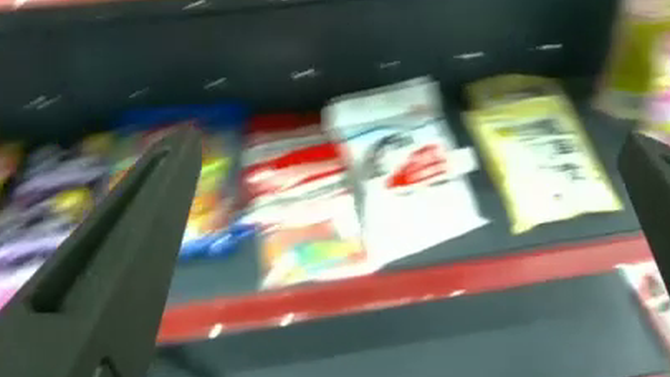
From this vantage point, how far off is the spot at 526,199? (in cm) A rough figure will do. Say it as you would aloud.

sixty-three centimetres

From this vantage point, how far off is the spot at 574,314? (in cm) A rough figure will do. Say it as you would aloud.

ninety-seven centimetres

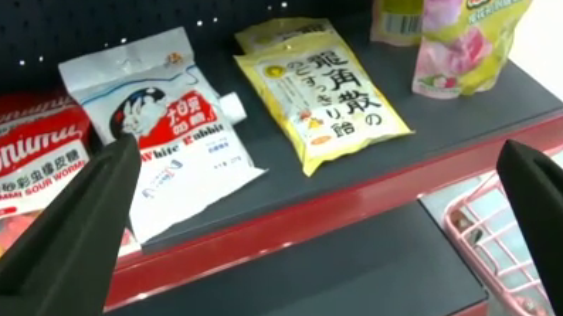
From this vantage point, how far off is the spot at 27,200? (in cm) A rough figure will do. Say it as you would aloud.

forty-one centimetres

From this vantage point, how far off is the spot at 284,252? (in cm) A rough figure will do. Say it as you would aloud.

eighty-five centimetres

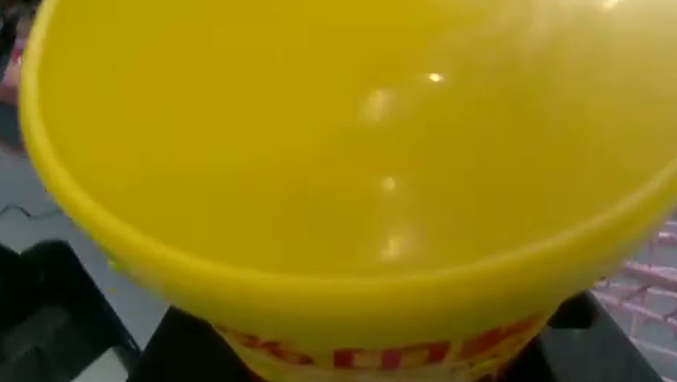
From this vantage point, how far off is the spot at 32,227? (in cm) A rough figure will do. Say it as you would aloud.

one hundred fifty centimetres

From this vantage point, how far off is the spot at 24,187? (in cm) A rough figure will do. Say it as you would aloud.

one hundred fifty-seven centimetres

